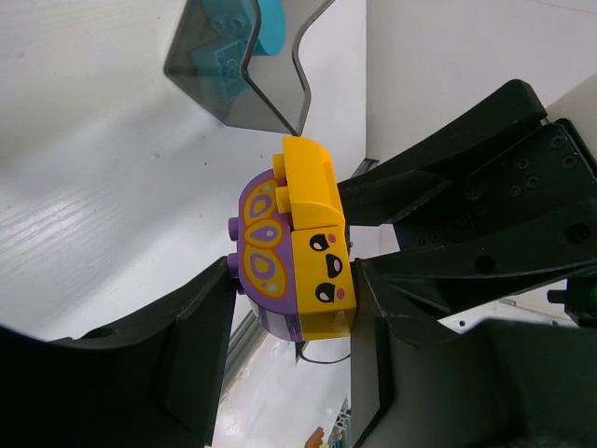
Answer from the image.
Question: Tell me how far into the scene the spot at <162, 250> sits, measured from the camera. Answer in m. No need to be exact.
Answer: 0.25 meters

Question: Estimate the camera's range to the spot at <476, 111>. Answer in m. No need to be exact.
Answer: 0.16 meters

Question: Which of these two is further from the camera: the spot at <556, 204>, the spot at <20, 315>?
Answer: the spot at <20, 315>

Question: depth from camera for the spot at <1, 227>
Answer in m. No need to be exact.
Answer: 0.16 meters

